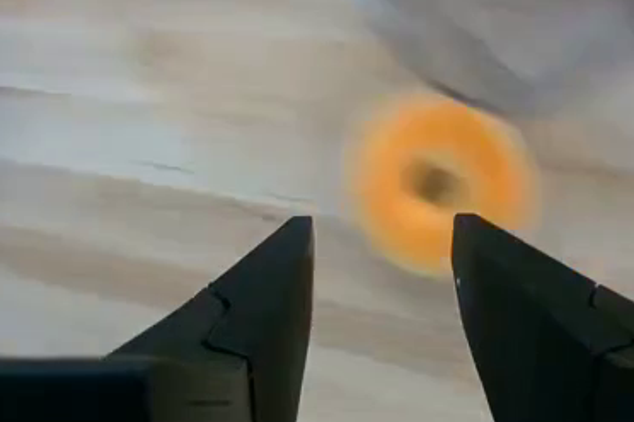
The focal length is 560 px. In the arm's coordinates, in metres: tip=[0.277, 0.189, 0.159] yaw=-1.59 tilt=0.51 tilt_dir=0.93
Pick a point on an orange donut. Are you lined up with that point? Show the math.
Orange donut: at (440, 162)
Where the gripper would land: (503, 177)
Error right in the image: about -0.027 m
Error up in the image: about 0.005 m
Image right, in the arm's axes = (cos(yaw), sin(yaw)) = (cos(-1.59), sin(-1.59)) = (-0.019, -1.000)
Image up, in the arm's axes = (-sin(yaw), cos(yaw)) = (1.000, -0.019)
Move = error right * image right + error up * image up = -0.027 * (-0.019, -1.000) + 0.005 * (1.000, -0.019) = (0.006, 0.027) m
Goal = tip + move = (0.277, 0.189) + (0.006, 0.027) = (0.283, 0.216) m
Distance to move = sqrt(0.006^2 + 0.027^2) = 0.028 m
Lined up (within 0.02 m)? 0.028 >= 0.02, so no
